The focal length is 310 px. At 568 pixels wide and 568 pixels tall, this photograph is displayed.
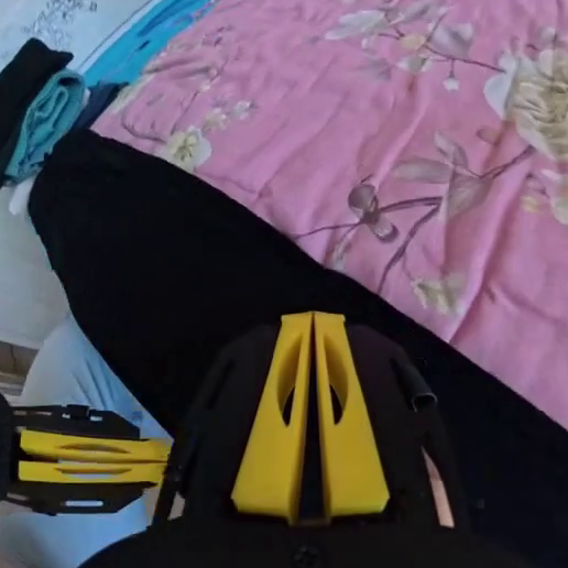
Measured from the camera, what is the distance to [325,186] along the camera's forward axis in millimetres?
249

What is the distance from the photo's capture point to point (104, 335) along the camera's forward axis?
28.6 centimetres

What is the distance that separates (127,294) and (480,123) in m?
0.361

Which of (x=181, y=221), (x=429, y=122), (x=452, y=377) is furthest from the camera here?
(x=181, y=221)

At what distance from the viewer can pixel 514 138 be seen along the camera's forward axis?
19.8cm

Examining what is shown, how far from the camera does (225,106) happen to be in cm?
34.9

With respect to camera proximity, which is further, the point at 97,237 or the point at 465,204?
the point at 97,237

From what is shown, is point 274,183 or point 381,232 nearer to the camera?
point 381,232

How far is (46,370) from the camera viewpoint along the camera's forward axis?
33.9cm

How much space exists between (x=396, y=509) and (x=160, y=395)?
23.0 cm

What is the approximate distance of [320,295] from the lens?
210mm

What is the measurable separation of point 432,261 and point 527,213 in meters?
0.082

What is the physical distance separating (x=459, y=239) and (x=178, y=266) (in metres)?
0.228

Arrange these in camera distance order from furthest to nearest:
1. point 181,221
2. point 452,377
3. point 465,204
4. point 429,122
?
point 181,221, point 429,122, point 465,204, point 452,377

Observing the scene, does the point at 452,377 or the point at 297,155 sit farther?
the point at 297,155

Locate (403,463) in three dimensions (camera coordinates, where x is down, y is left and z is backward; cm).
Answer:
(4.1, -2.7, -5.9)

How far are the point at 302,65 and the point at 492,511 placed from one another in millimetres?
459

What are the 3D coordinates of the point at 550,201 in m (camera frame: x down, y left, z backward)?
(-0.065, -0.190, -0.167)

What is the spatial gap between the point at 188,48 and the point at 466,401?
70.3 cm

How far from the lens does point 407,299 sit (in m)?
0.191

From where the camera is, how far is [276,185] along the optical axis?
0.886 feet

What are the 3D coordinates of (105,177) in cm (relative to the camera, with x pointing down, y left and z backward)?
(-14.6, 24.2, -37.1)

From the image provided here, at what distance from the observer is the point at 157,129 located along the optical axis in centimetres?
39.5
